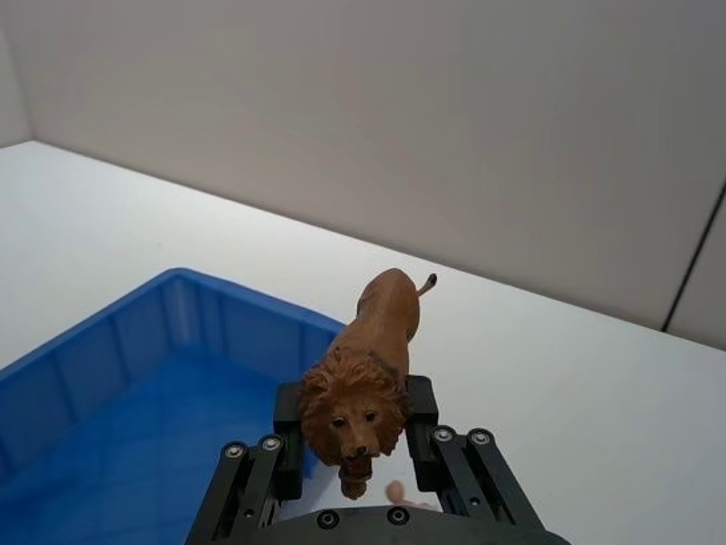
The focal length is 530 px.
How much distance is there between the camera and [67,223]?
1.956ft

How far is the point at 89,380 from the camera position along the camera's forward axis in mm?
344

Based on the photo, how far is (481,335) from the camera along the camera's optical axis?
1.562ft

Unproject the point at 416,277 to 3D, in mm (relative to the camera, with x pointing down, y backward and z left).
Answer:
(5, -548, -55)

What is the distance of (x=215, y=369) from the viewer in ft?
1.318

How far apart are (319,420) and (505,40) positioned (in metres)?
0.455

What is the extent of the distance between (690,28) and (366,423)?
0.464 metres

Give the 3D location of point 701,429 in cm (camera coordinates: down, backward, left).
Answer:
(11.8, -40.2, -25.5)

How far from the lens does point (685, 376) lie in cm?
45.2

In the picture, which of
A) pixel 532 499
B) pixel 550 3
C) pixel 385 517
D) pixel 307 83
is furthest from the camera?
pixel 307 83

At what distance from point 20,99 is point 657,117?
0.879 m

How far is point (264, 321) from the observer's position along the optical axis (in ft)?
1.226

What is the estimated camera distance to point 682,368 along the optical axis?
46.2 centimetres

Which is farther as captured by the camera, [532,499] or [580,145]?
[580,145]

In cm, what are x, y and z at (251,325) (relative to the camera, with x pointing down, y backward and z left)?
(3.9, -38.1, 8.2)

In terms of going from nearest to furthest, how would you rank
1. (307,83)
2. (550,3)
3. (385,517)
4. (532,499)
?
(385,517), (532,499), (550,3), (307,83)

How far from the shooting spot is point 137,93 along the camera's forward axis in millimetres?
693

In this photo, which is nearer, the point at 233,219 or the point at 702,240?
the point at 702,240

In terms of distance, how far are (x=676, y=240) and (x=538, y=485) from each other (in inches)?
11.35

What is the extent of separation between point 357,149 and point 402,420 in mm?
476

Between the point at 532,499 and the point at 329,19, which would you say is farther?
the point at 329,19

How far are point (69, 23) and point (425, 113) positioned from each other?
0.523 m

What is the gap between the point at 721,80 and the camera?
0.439m
